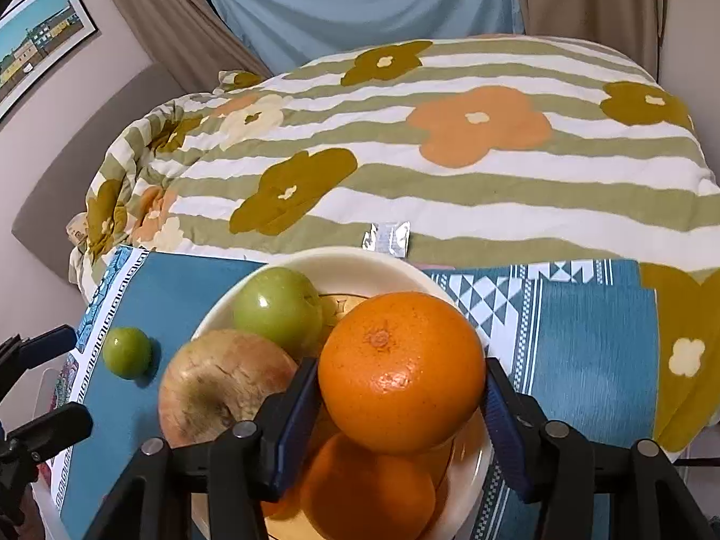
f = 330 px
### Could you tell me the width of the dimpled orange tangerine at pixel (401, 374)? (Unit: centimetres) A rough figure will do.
5 centimetres

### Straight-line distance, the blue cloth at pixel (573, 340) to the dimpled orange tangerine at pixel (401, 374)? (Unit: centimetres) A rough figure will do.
12 centimetres

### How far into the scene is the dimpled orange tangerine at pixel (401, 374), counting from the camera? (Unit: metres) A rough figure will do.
0.09 metres

